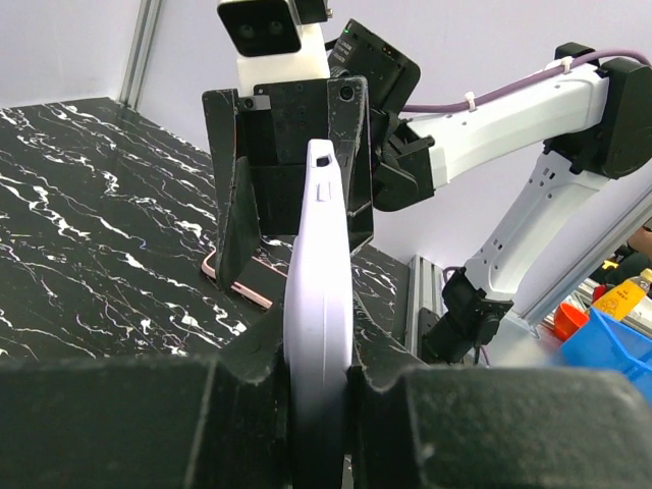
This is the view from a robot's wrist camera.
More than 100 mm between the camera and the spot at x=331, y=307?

no

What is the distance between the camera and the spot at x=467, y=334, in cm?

around 56.5 cm

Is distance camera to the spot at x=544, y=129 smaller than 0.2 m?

no

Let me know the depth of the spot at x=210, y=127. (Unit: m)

around 0.241 m

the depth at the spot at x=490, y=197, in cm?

around 82.7 cm

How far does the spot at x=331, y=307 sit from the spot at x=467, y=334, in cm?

around 53.8 cm

